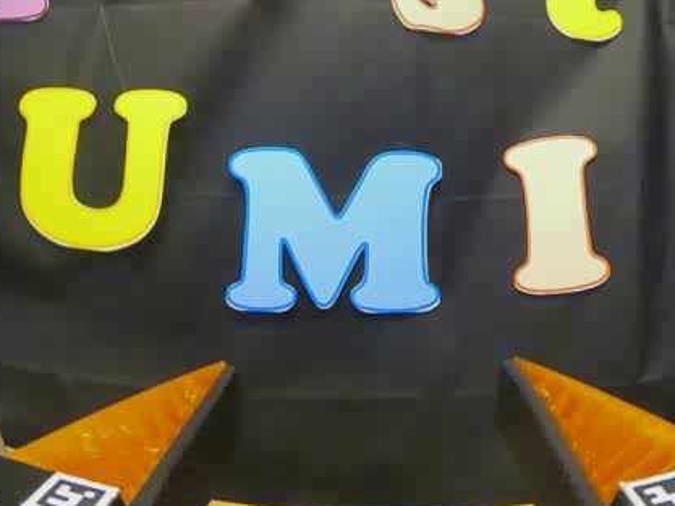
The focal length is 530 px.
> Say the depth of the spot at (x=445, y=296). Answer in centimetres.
83.5 cm.
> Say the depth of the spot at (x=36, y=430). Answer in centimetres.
82.7 cm.
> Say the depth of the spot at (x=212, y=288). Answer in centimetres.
83.3 cm.
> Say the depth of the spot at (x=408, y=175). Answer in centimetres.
83.4 cm.
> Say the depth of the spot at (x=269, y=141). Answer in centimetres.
83.2 cm.
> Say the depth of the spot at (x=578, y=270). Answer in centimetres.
82.5 cm.
